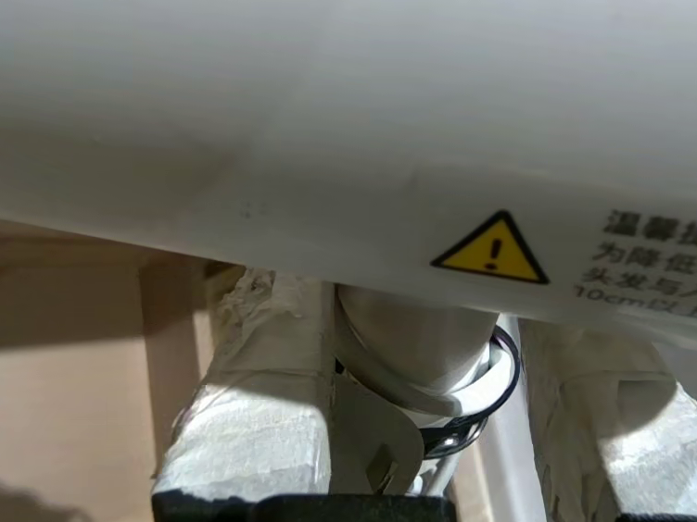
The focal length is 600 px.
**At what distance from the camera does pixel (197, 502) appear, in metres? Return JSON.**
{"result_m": 0.078}

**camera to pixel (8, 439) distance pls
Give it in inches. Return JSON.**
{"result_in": 23.9}

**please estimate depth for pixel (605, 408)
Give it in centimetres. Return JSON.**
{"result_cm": 8.8}

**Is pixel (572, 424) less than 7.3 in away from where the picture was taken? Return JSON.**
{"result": true}

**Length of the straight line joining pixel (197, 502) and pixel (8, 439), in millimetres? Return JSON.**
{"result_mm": 633}

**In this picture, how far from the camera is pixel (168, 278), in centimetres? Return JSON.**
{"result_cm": 67.7}

